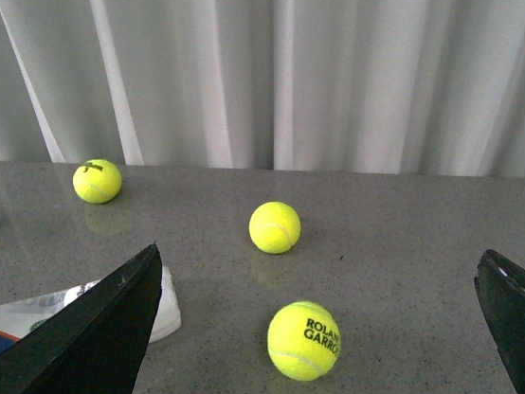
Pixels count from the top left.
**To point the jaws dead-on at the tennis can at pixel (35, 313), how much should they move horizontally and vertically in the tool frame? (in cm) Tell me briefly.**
It's 25.0 cm to the left and 23.3 cm down.

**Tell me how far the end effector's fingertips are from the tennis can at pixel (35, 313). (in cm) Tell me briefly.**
Around 38.2 cm to the tennis can at pixel (35, 313).

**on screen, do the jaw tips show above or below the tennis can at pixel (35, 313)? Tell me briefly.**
In the picture, the jaw tips are above the tennis can at pixel (35, 313).

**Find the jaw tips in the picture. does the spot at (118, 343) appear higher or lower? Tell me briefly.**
In the picture, the spot at (118, 343) appears lower than the jaw tips.

